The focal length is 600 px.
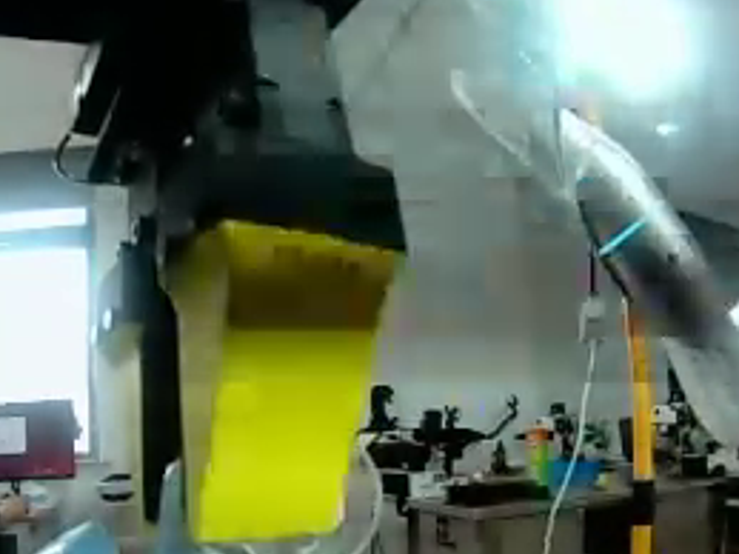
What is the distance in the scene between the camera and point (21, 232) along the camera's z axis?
8.606ft

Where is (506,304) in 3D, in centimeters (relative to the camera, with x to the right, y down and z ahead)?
(73.3, 11.3, 316.9)

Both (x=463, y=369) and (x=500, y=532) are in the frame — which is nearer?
(x=500, y=532)

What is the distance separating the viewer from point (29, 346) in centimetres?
252.8

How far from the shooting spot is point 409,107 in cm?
302.9

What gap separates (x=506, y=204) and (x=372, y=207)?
339.1cm

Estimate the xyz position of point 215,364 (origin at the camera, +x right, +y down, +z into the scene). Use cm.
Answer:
(-1.7, 0.9, 6.4)

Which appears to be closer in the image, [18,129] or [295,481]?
[295,481]

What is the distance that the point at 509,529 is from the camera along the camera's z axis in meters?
1.469

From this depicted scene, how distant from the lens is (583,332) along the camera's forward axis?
93.8 centimetres

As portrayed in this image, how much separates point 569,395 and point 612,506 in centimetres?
149.4

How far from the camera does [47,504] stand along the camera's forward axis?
1804mm

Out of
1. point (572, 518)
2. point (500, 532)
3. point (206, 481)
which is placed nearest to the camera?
point (206, 481)

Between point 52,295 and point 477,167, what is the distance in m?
2.356

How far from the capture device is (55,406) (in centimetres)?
211.2

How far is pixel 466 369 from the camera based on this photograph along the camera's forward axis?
9.818ft

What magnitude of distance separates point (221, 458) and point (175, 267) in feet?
0.081

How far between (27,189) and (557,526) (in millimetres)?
2732

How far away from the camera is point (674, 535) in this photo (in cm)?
169.0

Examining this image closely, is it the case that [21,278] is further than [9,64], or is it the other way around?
[21,278]

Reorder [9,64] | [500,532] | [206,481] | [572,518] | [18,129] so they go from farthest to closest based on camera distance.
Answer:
[18,129] > [9,64] > [572,518] > [500,532] > [206,481]

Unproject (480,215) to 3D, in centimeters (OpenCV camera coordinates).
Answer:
(61.6, -35.2, 326.7)

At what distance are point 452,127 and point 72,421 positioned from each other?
2.387 meters
